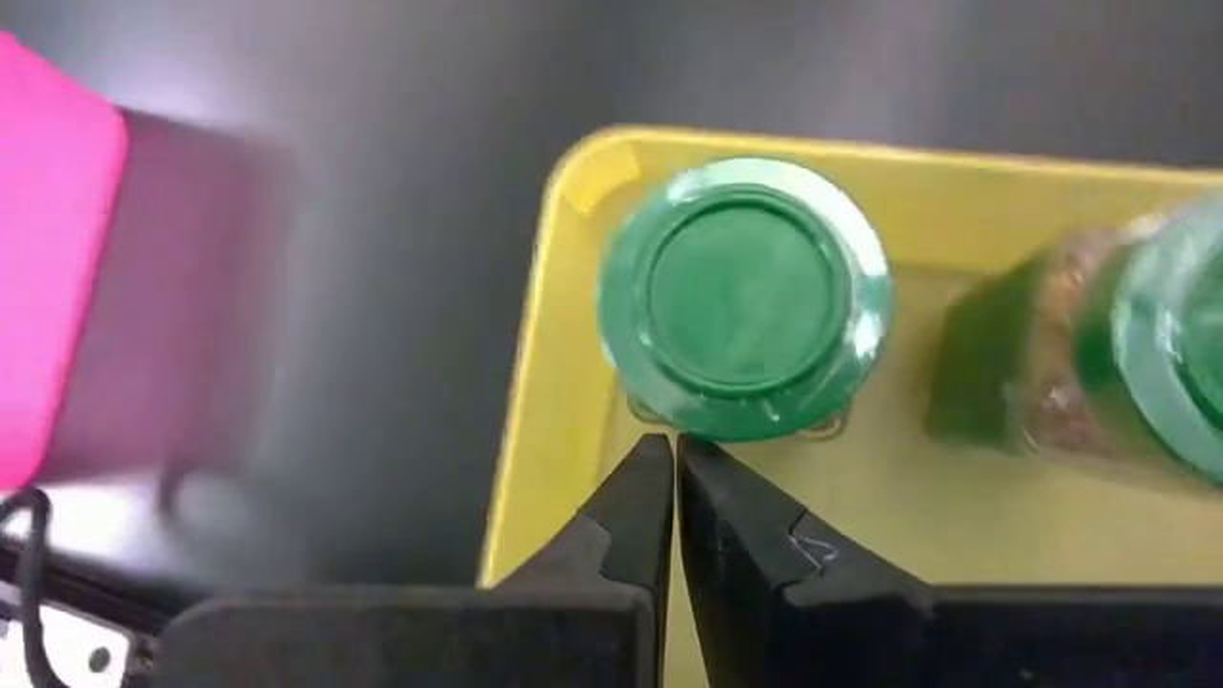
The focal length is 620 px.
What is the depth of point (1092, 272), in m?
0.098
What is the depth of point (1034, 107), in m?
0.187
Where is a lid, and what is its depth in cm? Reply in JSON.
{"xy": [1153, 350], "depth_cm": 8.0}
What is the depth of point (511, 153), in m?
0.222
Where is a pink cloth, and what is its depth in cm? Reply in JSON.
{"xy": [62, 125], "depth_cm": 24.1}
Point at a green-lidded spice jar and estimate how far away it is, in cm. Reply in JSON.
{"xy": [746, 278], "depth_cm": 9.0}
